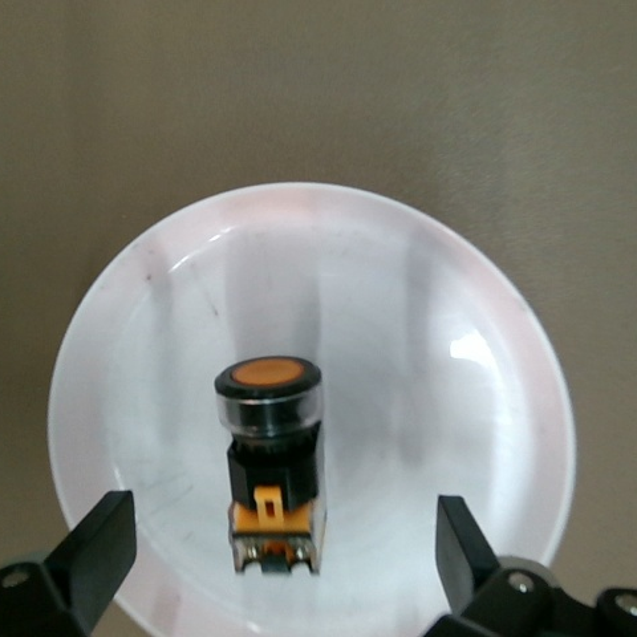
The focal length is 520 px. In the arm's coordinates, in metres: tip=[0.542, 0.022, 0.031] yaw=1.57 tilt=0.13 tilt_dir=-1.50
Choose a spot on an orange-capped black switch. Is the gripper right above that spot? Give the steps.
Orange-capped black switch: at (271, 458)
Spot straight below the gripper: (290, 507)
Offset right in the image ≈ -0.005 m
Offset up in the image ≈ 0.016 m
Image right, in the arm's axes = (cos(yaw), sin(yaw)) = (cos(1.57), sin(1.57)) = (0.001, 1.000)
Image up, in the arm's axes = (-sin(yaw), cos(yaw)) = (-1.000, 0.001)
Move = offset right · image right + offset up · image up = -0.005 · (0.001, 1.000) + 0.016 · (-1.000, 0.001) = (-0.016, -0.005) m
Goal = tip + move = (0.542, 0.022) + (-0.016, -0.005) = (0.526, 0.017) m
Length of the move = √((-0.016)² + (-0.005)²) = 0.017 m
Lined up (within 0.02 m)? 0.017 < 0.02, so yes
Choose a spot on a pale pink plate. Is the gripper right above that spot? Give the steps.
Pale pink plate: at (482, 397)
Spot straight below the gripper: (290, 507)
Offset right in the image ≈ 0.064 m
Offset up in the image ≈ 0.028 m
Image right, in the arm's axes = (cos(yaw), sin(yaw)) = (cos(1.57), sin(1.57)) = (0.001, 1.000)
Image up, in the arm's axes = (-sin(yaw), cos(yaw)) = (-1.000, 0.001)
Move = offset right · image right + offset up · image up = 0.064 · (0.001, 1.000) + 0.028 · (-1.000, 0.001) = (-0.028, 0.064) m
Goal = tip + move = (0.542, 0.022) + (-0.028, 0.064) = (0.514, 0.086) m
Length of the move = √((-0.028)² + 0.064²) = 0.070 m
Lined up (within 0.02 m)? 0.070 ≥ 0.02, so no
